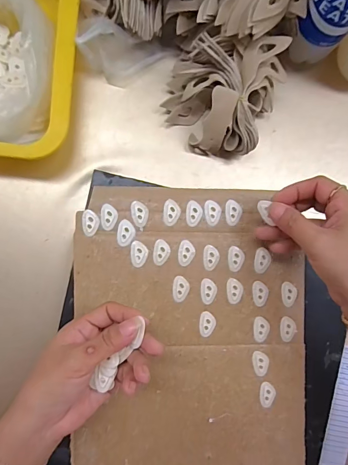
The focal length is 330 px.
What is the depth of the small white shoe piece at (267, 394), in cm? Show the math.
Opposite edges: (269, 382), (265, 408)
Real span ≈ 2.7 cm
Span in pixels = √((269 - 265)² + (408 - 382)²) = 26 px
Distance from the camera = focal length × real span / span in pixels = 330 × 2.7 / 26 = 34.3 cm
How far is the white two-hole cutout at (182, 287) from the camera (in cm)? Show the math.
Opposite edges: (180, 275), (180, 302)
Real span ≈ 2.7 cm
Span in pixels = 302 - 275 = 27 px
Distance from the camera = focal length × real span / span in pixels = 330 × 2.7 / 27 = 33.0 cm
